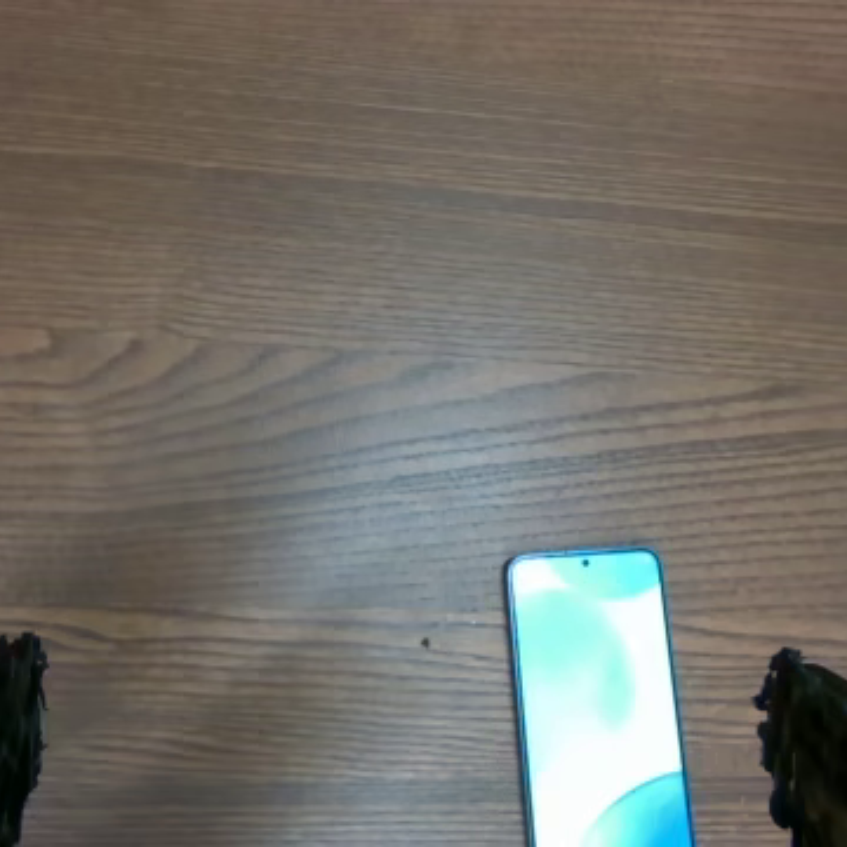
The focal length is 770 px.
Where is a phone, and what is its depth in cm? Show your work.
Position in the image: (589, 631)
Opposite edges: (518, 707), (673, 694)
Size in pixels = √((673 - 518)² + (707 - 694)²) = 156 px
True size ≈ 7.3 cm
Distance from the camera = focal length · true size / size in pixels = 770 · 7.3 / 156 = 36.0 cm
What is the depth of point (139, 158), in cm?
37.0
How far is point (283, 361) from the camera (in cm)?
36.1
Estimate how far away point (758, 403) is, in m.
0.395
